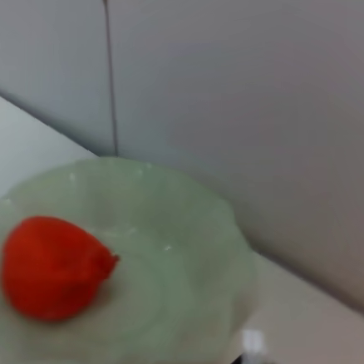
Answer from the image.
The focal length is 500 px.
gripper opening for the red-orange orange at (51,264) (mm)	80
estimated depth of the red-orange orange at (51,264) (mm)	362
